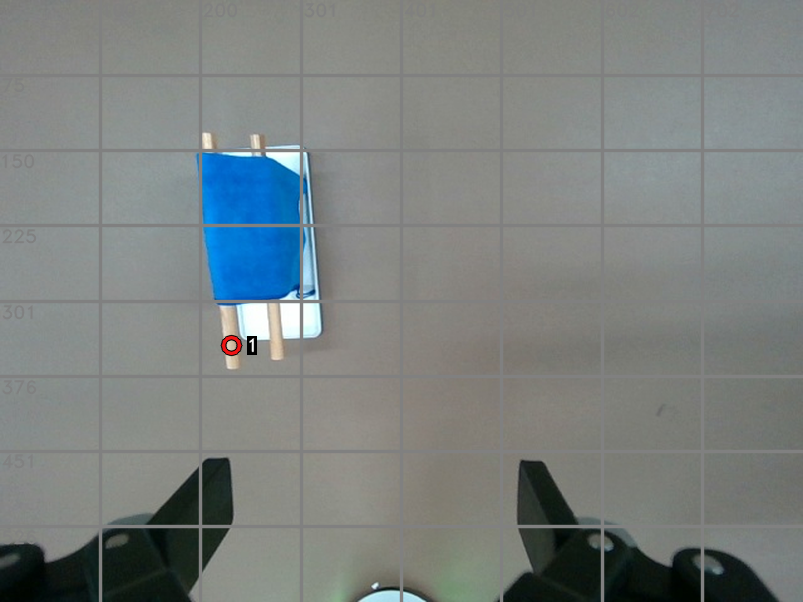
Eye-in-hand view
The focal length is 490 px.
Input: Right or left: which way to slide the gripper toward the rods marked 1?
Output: left
